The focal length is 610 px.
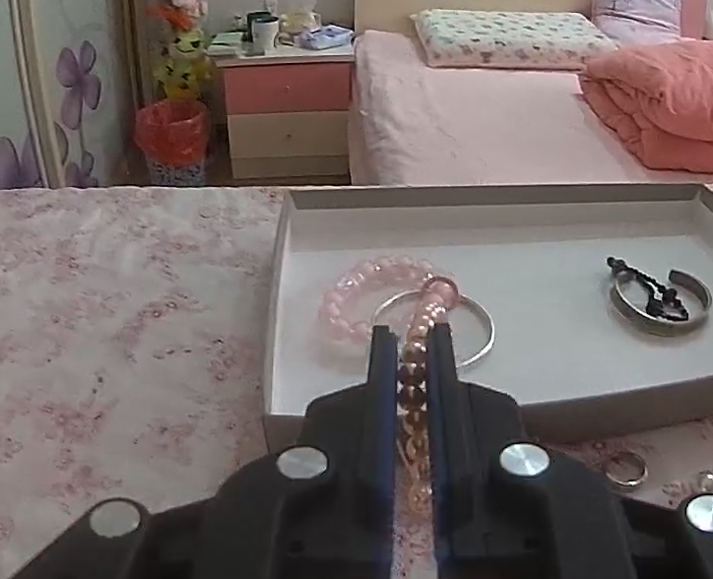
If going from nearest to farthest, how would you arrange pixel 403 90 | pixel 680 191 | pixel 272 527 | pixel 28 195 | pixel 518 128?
pixel 272 527
pixel 680 191
pixel 28 195
pixel 518 128
pixel 403 90

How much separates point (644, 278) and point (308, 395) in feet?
0.720

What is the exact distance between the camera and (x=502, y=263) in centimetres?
39.6

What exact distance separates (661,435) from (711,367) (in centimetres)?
6.6

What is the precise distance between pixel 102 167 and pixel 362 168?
3.233 ft

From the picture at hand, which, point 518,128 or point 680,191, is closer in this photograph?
point 680,191

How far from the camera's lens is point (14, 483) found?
9.72 inches

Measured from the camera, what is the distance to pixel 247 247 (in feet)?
1.380

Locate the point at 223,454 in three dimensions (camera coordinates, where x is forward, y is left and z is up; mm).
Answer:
(274, 63, -79)

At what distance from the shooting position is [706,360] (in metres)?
0.308

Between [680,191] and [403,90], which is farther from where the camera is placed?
[403,90]

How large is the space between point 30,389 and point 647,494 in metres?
0.317

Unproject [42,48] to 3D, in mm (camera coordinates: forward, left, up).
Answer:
(1419, 887, 625)

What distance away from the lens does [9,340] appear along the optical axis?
13.06 inches

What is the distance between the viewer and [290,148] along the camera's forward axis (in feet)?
6.864

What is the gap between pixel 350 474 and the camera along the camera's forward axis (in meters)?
0.078

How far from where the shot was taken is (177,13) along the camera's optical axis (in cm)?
193.9

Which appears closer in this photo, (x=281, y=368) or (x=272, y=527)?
(x=272, y=527)

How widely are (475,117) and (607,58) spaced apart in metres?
0.412

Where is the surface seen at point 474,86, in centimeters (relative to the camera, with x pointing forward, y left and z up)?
(165.7, -33.8, 58.5)

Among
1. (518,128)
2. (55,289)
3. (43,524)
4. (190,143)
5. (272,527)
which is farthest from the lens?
(190,143)

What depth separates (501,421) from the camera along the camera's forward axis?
8.9 centimetres

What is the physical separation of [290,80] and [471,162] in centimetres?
94.3
